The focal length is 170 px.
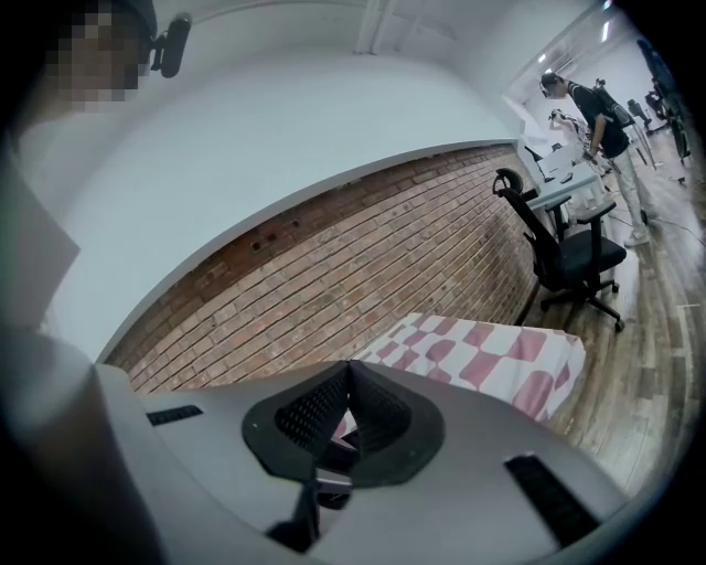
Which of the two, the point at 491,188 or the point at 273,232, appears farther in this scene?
the point at 491,188

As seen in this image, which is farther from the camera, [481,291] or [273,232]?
[481,291]

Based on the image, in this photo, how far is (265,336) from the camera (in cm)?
61.2

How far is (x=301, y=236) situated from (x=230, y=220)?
290mm

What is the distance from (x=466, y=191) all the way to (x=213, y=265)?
1.52 metres

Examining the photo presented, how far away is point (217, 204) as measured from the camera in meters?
0.49

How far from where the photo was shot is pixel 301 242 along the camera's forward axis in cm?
68.3

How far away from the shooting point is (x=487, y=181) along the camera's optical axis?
1.04 meters

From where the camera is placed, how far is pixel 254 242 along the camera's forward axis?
2.093ft

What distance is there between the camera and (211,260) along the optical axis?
588 mm

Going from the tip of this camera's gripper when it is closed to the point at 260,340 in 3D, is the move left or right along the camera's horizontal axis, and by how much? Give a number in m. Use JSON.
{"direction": "left", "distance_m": 0.373}

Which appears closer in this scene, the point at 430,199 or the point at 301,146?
the point at 301,146

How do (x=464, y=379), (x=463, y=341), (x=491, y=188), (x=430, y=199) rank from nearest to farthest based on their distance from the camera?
1. (x=464, y=379)
2. (x=463, y=341)
3. (x=430, y=199)
4. (x=491, y=188)

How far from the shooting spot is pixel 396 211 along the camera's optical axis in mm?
798

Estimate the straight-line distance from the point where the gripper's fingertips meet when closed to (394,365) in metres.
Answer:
0.43

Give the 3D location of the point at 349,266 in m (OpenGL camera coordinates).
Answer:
(-0.022, 0.058, -0.715)

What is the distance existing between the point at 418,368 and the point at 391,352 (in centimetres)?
15.7

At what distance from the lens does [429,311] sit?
2.549ft

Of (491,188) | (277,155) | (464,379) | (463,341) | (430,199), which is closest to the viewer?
(464,379)

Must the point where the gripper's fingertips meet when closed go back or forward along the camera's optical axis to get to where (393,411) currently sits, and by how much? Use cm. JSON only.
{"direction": "back", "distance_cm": 4.8}

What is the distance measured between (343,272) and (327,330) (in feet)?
0.84

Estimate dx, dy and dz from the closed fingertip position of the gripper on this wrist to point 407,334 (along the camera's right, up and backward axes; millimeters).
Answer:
(204, -151, -478)

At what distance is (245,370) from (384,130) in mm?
1305

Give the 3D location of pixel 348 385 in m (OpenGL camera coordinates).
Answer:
(-0.004, -0.066, -0.094)

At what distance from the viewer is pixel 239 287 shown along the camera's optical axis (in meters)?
0.61

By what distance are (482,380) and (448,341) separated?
0.17 meters

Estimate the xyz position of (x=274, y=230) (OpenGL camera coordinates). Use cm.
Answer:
(-34.4, 21.4, -66.1)
